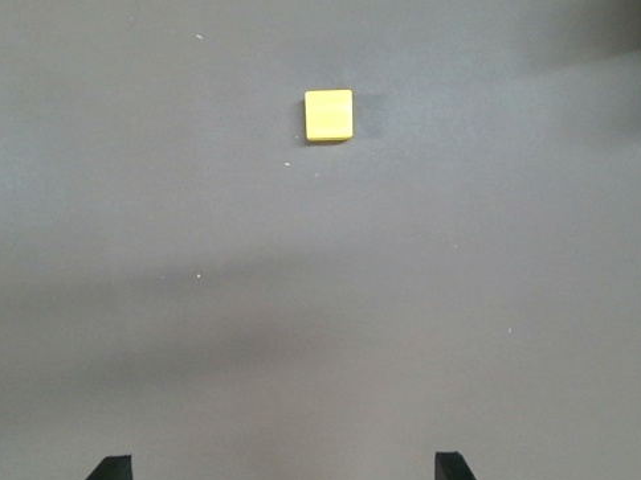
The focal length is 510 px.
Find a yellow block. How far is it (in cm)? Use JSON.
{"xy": [329, 106], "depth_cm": 54.4}
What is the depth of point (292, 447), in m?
0.675
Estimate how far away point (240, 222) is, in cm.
61.6
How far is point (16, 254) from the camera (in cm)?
62.6
